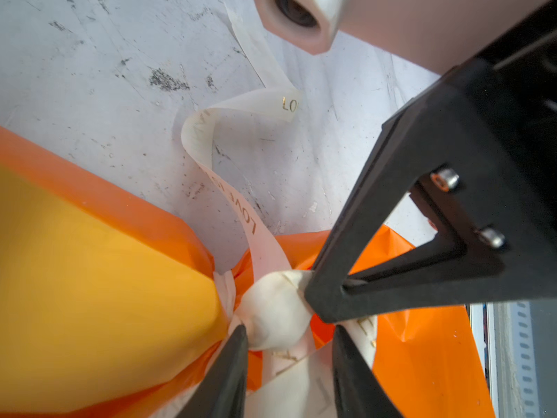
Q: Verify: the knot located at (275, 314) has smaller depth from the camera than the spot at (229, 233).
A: Yes
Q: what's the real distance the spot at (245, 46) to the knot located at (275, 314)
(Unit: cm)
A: 21.9 centimetres
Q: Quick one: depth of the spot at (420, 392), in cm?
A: 12.4 centimetres
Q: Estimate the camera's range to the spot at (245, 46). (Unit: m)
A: 0.217 metres
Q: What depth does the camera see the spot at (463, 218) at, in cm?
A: 6.8 centimetres
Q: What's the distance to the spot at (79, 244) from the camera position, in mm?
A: 65 millimetres
